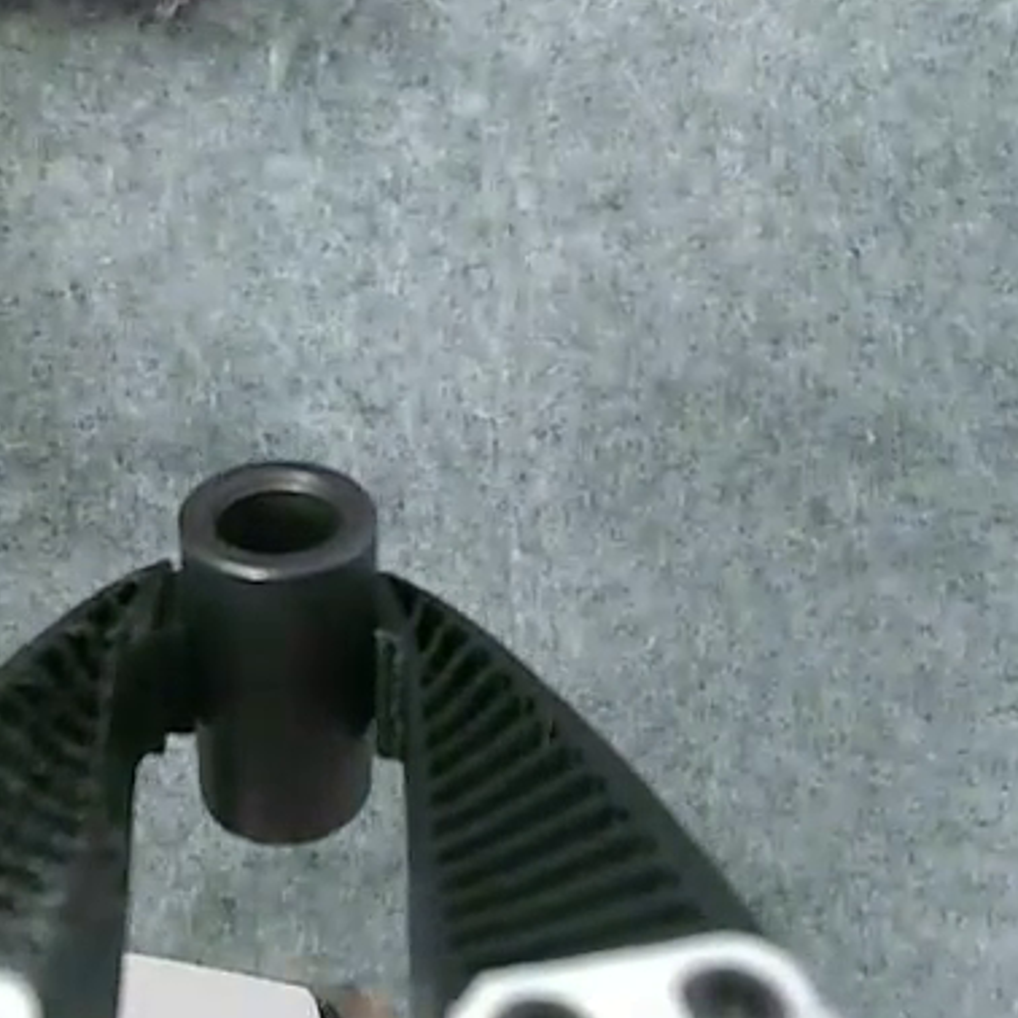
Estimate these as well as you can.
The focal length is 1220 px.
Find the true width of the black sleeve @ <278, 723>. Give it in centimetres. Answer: 1.8 centimetres.
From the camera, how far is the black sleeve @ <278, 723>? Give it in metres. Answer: 0.125 metres.
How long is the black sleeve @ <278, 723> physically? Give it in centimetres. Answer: 4.2 centimetres.
